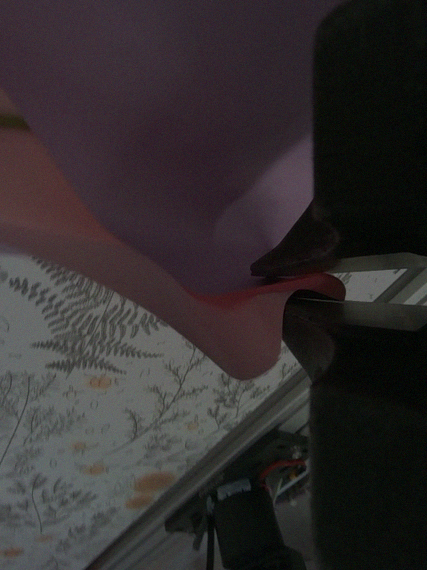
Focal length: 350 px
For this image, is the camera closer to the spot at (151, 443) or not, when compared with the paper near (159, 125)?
no
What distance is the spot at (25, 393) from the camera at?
22.1 cm
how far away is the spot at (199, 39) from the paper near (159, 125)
3.3 cm
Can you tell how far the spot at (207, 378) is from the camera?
25.3 cm
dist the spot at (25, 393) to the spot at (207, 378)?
12.0 cm
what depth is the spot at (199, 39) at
12.4 cm
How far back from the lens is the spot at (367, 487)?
3.1 cm
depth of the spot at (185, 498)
37.2 cm
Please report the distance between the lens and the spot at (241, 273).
17.6 cm
